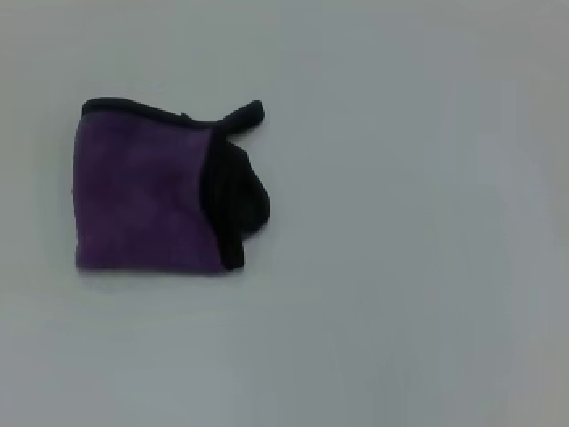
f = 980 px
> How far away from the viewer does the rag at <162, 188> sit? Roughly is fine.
57 centimetres
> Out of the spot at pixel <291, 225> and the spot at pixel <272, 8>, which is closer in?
The spot at pixel <291, 225>
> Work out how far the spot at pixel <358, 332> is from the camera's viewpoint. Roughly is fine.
54 centimetres
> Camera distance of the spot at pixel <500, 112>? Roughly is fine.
65 centimetres
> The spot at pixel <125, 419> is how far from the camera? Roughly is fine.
50 centimetres
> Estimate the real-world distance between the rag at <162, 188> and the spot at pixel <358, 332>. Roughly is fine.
14 centimetres
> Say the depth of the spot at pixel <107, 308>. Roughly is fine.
54 centimetres
